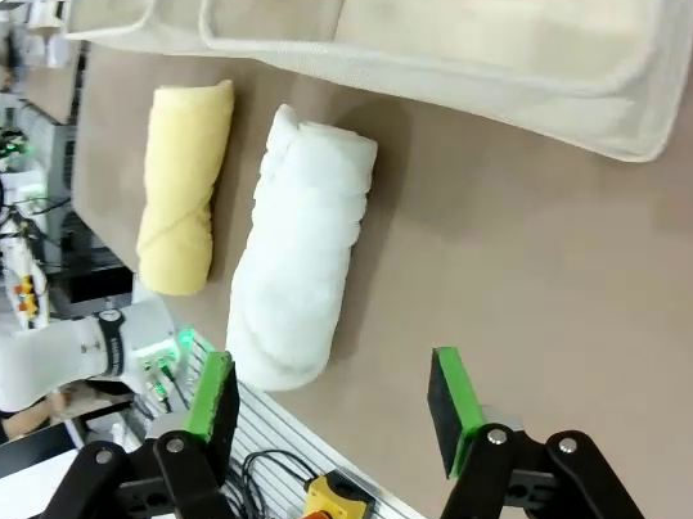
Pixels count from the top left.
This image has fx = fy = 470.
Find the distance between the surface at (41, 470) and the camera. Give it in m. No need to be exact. about 0.91 meters
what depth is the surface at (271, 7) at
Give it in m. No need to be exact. about 0.31 meters
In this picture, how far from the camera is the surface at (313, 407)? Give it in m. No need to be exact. about 0.42 meters
